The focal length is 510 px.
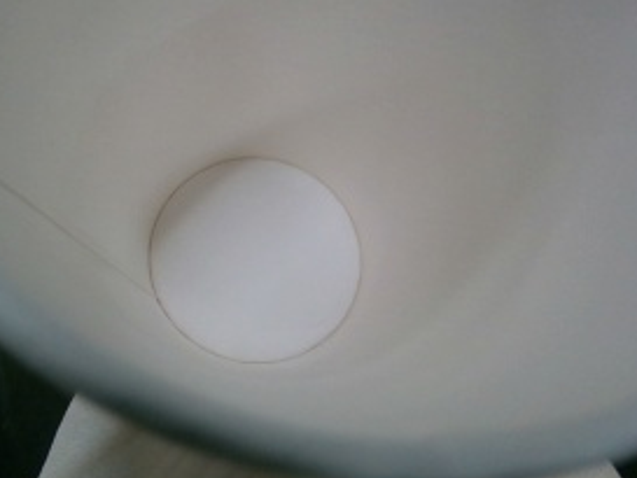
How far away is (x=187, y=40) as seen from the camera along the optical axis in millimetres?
101

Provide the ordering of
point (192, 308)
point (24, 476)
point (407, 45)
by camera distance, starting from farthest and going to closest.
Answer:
point (192, 308), point (407, 45), point (24, 476)

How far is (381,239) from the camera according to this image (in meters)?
0.13

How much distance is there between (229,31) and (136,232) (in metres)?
0.05

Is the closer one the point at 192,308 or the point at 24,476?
the point at 24,476

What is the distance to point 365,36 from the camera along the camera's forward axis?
4.13 inches

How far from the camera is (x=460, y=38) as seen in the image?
3.88 inches

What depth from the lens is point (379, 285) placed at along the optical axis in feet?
0.41

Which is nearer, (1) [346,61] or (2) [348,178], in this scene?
(1) [346,61]

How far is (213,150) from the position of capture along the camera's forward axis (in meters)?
0.13

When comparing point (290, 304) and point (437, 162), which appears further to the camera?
point (290, 304)

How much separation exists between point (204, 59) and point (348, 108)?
35 millimetres

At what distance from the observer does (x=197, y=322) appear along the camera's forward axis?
0.12 meters

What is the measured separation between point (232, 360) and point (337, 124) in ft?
0.21

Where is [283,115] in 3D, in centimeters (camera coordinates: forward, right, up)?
(12.7, -0.9, 3.1)

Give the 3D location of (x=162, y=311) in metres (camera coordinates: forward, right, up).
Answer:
(0.123, -0.039, -0.018)

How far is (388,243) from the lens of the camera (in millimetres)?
128

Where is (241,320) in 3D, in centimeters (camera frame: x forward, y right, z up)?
(12.8, -2.0, -2.1)

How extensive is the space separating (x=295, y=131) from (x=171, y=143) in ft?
0.11

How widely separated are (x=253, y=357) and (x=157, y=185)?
0.162 feet

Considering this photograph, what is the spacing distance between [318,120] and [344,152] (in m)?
0.01

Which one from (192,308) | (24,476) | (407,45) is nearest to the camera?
(24,476)

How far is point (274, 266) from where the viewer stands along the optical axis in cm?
13.5
